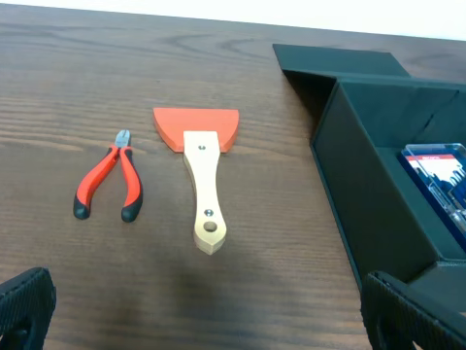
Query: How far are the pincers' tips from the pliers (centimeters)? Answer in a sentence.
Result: I estimate 22.8 centimeters.
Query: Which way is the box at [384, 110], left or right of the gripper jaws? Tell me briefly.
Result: Right.
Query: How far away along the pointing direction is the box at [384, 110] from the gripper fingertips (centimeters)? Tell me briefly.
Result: 23.6 centimeters more.
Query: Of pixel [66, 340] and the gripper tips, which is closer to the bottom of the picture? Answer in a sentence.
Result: Pixel [66, 340] is nearer the bottom of the picture than the gripper tips.
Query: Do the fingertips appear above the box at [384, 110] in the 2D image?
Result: No.
